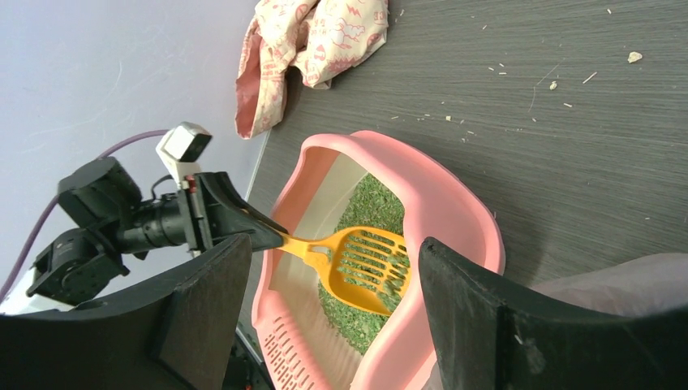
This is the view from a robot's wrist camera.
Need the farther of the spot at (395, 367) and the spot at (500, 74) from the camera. The spot at (500, 74).
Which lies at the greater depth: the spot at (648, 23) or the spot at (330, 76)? The spot at (330, 76).
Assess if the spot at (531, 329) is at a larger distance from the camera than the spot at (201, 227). No.
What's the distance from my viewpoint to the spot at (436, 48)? 0.495 m.
